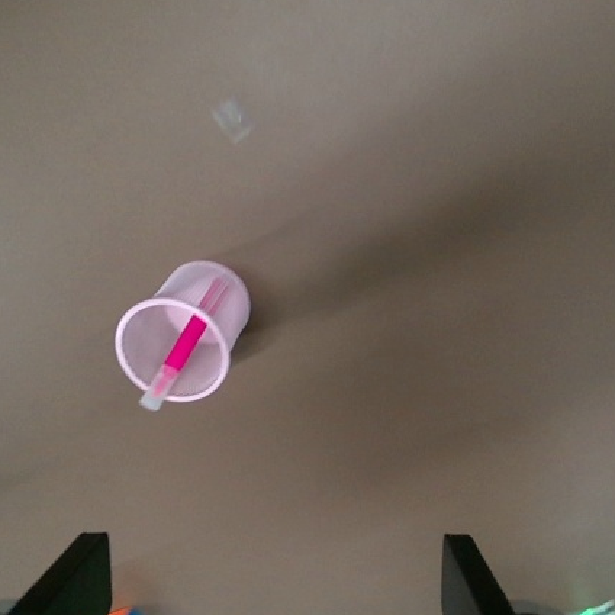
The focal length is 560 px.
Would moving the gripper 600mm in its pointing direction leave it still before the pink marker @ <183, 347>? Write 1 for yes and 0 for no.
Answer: 0
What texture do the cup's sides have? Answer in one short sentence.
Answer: The cup's sides have a fine mesh texture.
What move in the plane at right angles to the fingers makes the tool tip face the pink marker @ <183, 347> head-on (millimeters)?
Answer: 96mm to the left and 26mm up
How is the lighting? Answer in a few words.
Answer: Dim, with soft shadows
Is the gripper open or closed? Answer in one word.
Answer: Open
